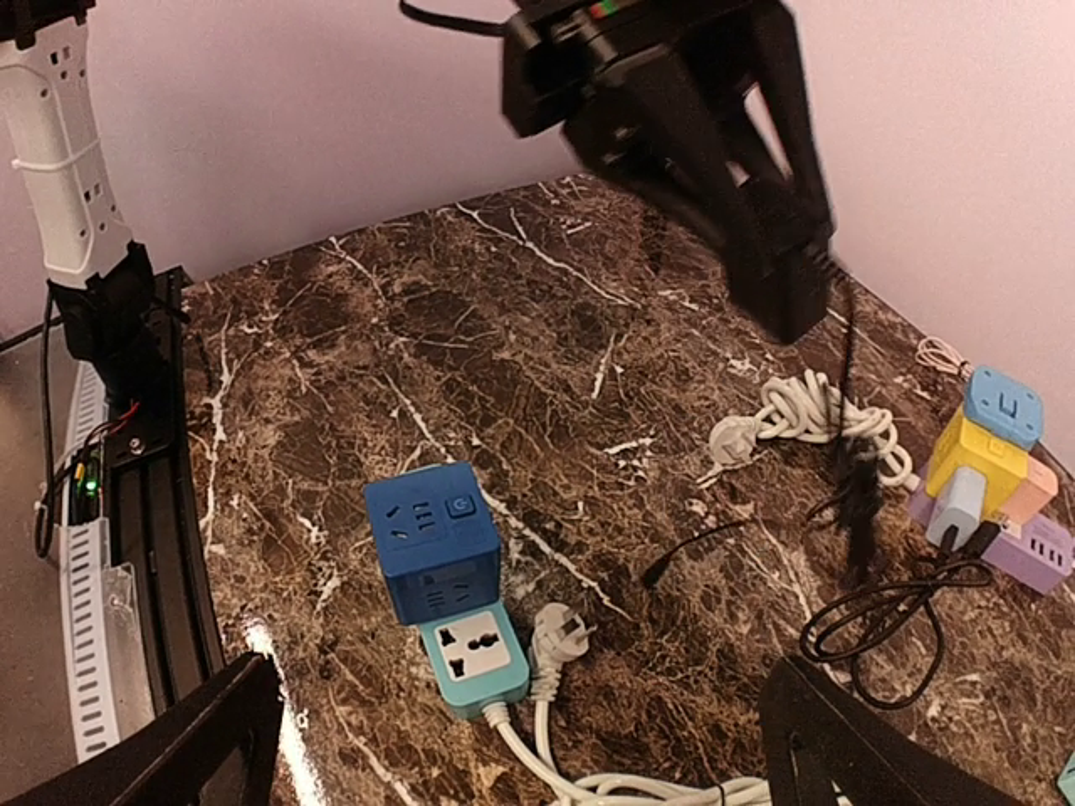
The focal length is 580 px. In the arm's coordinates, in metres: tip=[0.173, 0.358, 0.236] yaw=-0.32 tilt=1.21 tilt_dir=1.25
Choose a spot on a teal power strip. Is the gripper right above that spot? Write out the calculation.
Teal power strip: at (476, 654)
Spot straight below the gripper: (519, 799)
Offset right in the picture: about -0.023 m
Offset up in the picture: about 0.077 m
Picture right, in the arm's axes = (cos(yaw), sin(yaw)) = (cos(-0.32), sin(-0.32)) = (0.949, -0.315)
Picture up, in the arm's axes = (-sin(yaw), cos(yaw)) = (0.315, 0.949)
Move = offset right * picture right + offset up * picture up = -0.023 * (0.949, -0.315) + 0.077 * (0.315, 0.949) = (0.002, 0.080) m
Target = tip + move = (0.173, 0.358) + (0.002, 0.080) = (0.175, 0.438) m
Distance to move = sqrt(0.002^2 + 0.080^2) = 0.080 m
Lined up (within 0.02 m)? 0.080 >= 0.02, so no
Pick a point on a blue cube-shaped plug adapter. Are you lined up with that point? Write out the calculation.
Blue cube-shaped plug adapter: at (434, 533)
Spot straight below the gripper: (519, 799)
Offset right in the picture: about -0.042 m
Offset up in the picture: about 0.117 m
Picture right, in the arm's axes = (cos(yaw), sin(yaw)) = (cos(-0.32), sin(-0.32)) = (0.949, -0.315)
Picture up, in the arm's axes = (-sin(yaw), cos(yaw)) = (0.315, 0.949)
Move = offset right * picture right + offset up * picture up = -0.042 * (0.949, -0.315) + 0.117 * (0.315, 0.949) = (-0.003, 0.124) m
Target = tip + move = (0.173, 0.358) + (-0.003, 0.124) = (0.170, 0.482) m
Distance to move = sqrt((-0.003)^2 + 0.124^2) = 0.124 m
Lined up (within 0.02 m)? 0.124 >= 0.02, so no
